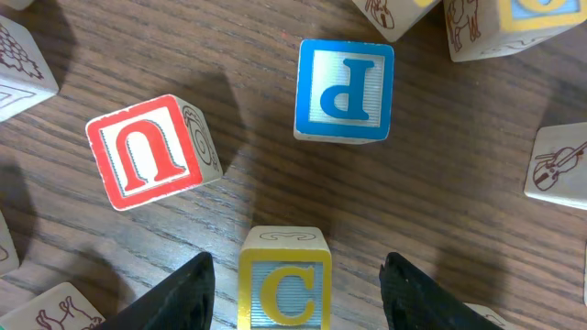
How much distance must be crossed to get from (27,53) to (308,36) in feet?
0.35

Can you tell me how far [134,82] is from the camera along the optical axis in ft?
0.40

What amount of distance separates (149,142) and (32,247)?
0.08 m

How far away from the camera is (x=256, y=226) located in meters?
0.12

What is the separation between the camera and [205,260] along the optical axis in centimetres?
8.8

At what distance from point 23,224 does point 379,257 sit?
0.485 ft

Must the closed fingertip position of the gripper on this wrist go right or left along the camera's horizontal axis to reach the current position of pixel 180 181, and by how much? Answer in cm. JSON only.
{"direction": "left", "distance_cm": 3.5}

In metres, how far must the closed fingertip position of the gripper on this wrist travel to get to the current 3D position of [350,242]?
0.04

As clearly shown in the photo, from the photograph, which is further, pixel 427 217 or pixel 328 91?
pixel 427 217

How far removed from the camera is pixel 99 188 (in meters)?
0.12

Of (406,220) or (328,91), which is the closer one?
(328,91)

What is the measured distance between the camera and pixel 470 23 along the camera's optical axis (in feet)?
0.35

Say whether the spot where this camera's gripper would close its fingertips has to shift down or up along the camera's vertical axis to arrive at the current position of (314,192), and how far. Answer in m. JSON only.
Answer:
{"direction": "up", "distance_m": 0.022}

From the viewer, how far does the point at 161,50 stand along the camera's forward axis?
12.1cm

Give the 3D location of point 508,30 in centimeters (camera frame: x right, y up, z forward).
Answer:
(6.8, 4.3, 9.4)

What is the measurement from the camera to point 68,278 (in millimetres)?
122

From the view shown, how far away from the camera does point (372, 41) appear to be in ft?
0.40

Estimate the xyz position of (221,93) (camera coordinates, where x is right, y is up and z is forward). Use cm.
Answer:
(-3.0, 3.0, 12.2)

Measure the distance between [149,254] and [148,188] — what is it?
0.04m

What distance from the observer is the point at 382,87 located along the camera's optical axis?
0.09 meters

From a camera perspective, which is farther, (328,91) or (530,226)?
(530,226)

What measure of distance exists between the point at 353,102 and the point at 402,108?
41mm

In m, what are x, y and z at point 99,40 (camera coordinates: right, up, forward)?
(-0.080, 0.051, 0.120)

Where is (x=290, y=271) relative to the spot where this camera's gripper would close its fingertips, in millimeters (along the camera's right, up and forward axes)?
(-1, 0, -1)

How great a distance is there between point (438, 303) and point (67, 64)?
0.15 m
